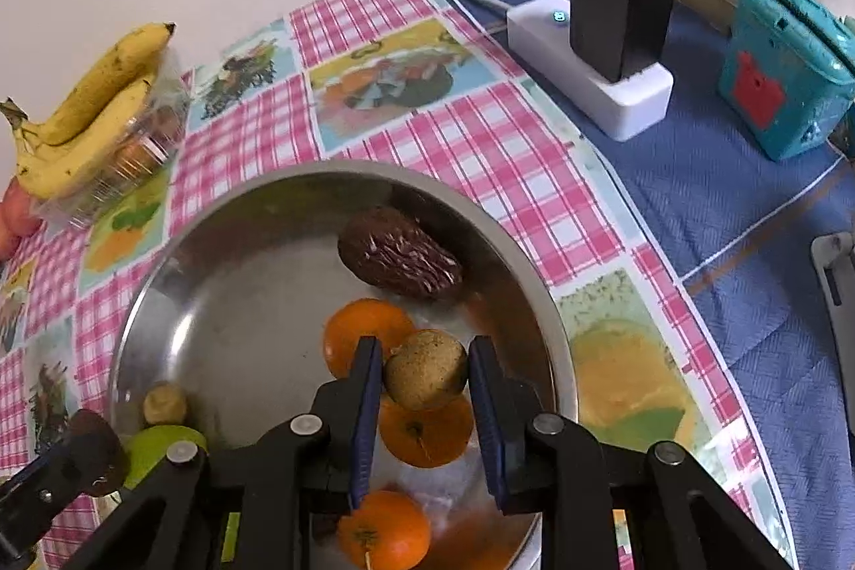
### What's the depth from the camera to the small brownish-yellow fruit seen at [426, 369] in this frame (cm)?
10.7cm

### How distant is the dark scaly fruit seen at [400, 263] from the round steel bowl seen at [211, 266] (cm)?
12.1cm

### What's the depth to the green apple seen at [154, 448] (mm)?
146mm

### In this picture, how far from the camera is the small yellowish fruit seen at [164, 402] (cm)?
17.4cm

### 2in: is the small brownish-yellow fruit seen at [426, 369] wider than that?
no

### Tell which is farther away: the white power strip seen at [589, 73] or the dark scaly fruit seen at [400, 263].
the white power strip

